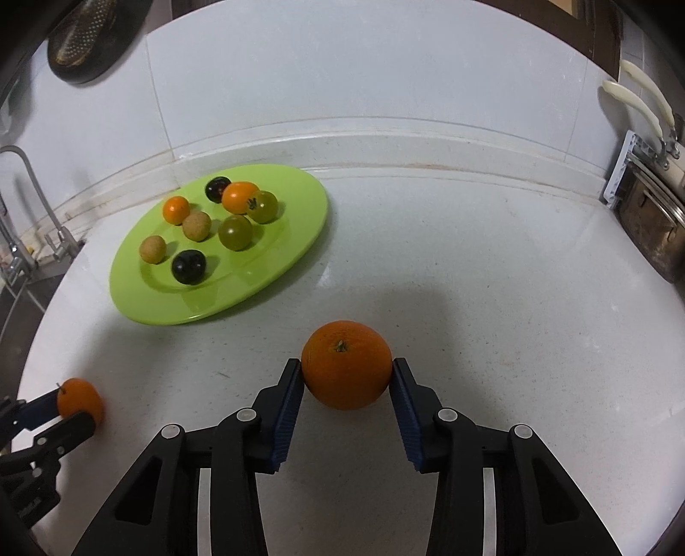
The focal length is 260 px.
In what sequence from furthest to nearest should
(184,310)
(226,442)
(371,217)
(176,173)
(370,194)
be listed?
(176,173) → (370,194) → (371,217) → (184,310) → (226,442)

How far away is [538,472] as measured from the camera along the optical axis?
0.05 m

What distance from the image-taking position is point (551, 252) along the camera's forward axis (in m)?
0.20

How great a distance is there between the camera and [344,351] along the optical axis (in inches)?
4.16

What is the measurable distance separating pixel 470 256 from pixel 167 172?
0.37 meters

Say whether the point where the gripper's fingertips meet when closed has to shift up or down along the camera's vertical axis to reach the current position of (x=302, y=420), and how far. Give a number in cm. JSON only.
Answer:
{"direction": "down", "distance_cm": 2.9}

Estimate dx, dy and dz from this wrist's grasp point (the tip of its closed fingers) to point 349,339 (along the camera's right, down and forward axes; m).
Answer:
(0.000, -0.018, -0.020)

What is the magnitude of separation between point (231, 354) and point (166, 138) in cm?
30.9

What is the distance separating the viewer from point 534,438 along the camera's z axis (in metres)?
0.06

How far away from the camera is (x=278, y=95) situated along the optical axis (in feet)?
0.75

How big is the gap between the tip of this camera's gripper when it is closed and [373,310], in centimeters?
4.8

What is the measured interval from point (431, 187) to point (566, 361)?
218 millimetres

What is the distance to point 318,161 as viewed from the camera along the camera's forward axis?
0.29m

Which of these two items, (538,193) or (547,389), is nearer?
(547,389)

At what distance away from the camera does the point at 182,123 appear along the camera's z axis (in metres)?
0.23

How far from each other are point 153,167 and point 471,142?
428mm

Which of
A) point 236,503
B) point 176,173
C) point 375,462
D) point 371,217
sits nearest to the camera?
point 236,503

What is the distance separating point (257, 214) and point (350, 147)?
149 millimetres

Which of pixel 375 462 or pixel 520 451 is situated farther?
pixel 375 462

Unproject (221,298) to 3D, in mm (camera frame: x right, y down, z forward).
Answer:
(-78, 3, 153)

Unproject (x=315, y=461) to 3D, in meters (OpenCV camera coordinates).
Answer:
(-0.015, 0.082, 0.110)

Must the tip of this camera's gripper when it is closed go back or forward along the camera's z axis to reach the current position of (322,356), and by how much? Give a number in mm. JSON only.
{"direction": "back", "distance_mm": 23}

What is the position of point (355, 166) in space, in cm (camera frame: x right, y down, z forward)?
(1.1, -15.4, 29.2)

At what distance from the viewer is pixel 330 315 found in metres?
0.16

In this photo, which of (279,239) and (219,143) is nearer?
(279,239)

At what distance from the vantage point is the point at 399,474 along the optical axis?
0.344ft

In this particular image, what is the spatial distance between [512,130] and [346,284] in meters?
0.32
